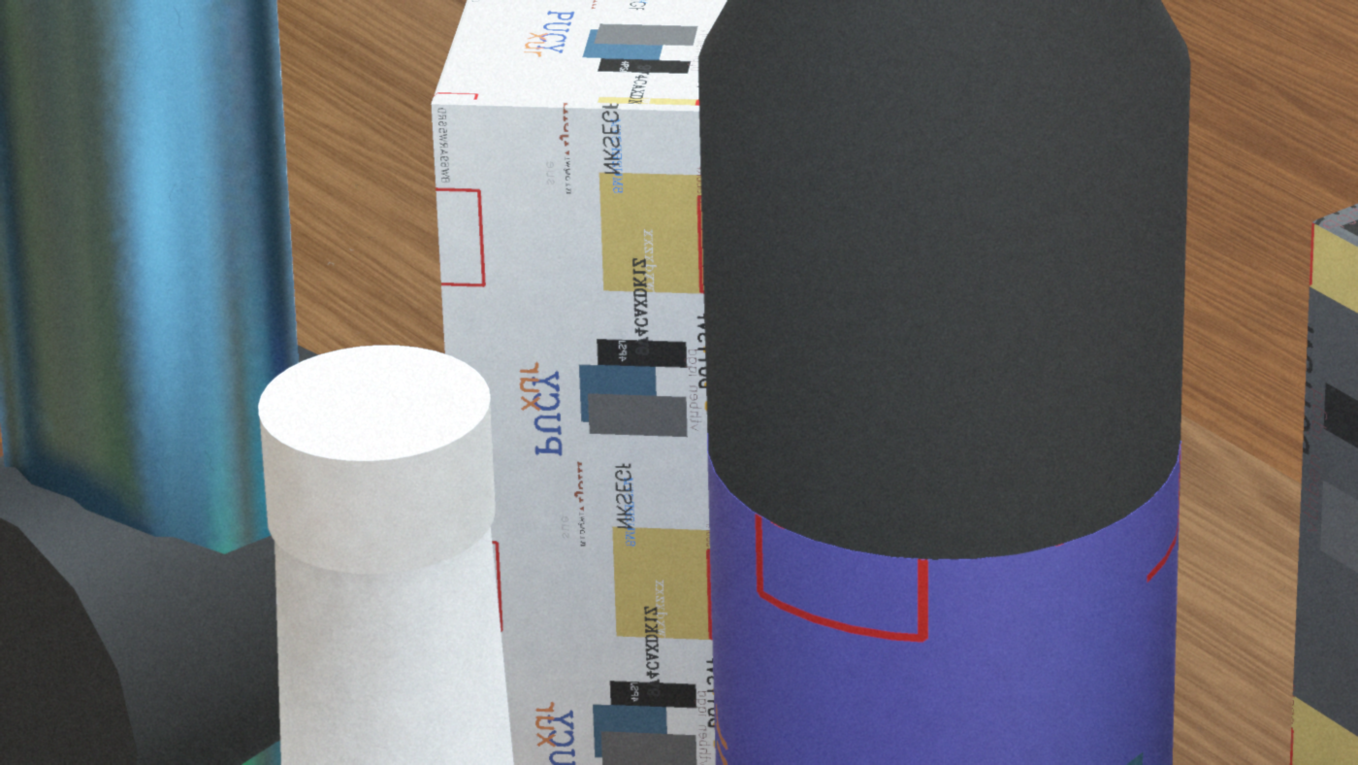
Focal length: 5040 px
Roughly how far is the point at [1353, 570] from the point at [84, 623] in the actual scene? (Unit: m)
0.319m
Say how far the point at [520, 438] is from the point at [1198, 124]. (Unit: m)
2.353m
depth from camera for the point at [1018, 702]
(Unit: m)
0.916m
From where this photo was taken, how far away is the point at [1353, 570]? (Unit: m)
1.020m
